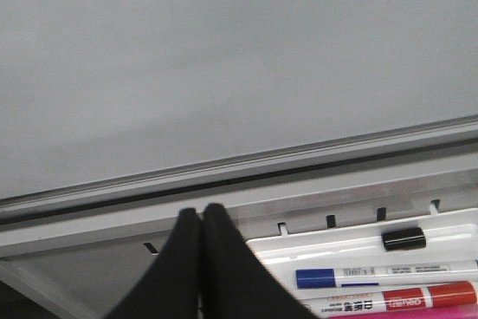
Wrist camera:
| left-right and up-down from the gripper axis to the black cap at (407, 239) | right 168 mm and down 141 mm |
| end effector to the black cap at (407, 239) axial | 193 mm |
